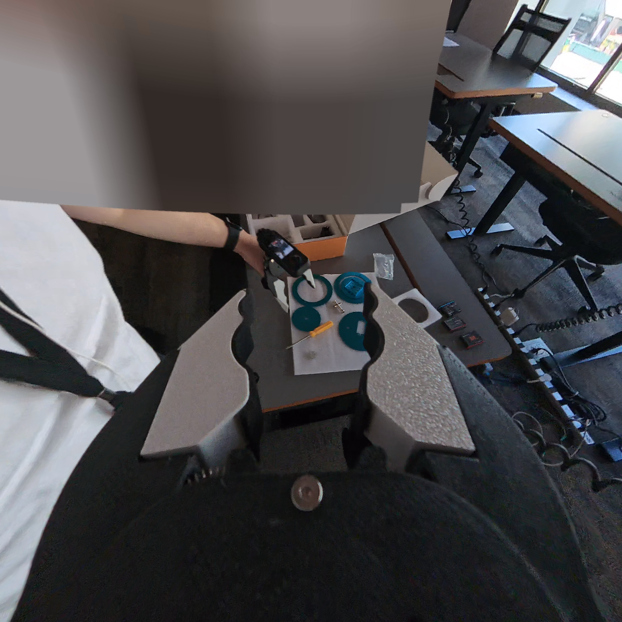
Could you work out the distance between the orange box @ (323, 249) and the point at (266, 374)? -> Around 16.4 in.
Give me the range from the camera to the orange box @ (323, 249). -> I'd estimate 32.0 in.
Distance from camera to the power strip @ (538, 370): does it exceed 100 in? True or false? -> false
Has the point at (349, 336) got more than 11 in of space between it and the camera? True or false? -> true
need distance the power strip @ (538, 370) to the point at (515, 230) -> Best guess: 48.2 in.
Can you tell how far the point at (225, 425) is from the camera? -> The depth is 2.6 in.
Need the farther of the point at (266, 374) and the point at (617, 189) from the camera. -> The point at (617, 189) is the more distant one.
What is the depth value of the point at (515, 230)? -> Maybe 80.8 in.
